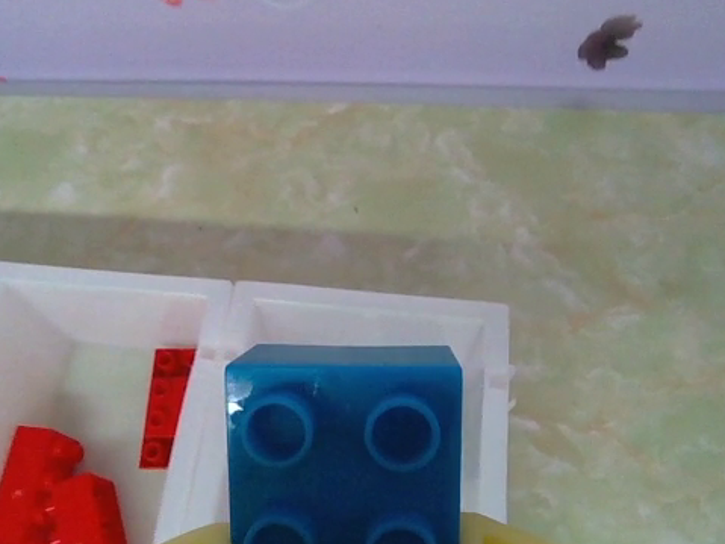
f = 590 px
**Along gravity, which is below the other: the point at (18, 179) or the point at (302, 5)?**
The point at (18, 179).

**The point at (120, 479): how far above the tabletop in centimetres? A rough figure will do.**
0 centimetres.

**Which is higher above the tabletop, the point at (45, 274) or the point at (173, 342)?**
The point at (45, 274).

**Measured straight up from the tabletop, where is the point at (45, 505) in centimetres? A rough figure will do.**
3 centimetres.

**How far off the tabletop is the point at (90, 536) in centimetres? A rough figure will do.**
3 centimetres.

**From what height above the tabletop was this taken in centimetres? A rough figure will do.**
31 centimetres.

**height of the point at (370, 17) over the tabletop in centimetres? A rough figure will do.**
4 centimetres.

